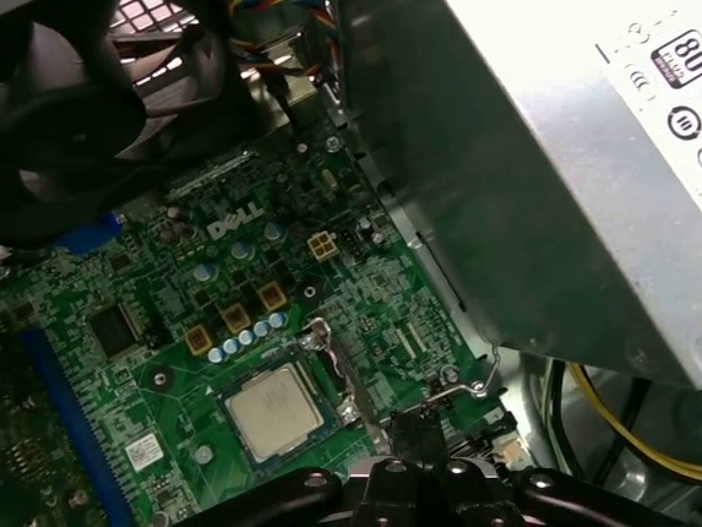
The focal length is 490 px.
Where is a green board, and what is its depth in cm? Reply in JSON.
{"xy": [163, 423], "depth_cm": 21.0}
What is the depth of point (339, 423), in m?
0.21
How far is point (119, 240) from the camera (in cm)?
22.2
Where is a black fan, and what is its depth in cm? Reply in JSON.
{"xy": [87, 137], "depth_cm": 13.2}
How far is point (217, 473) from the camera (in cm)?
20.8
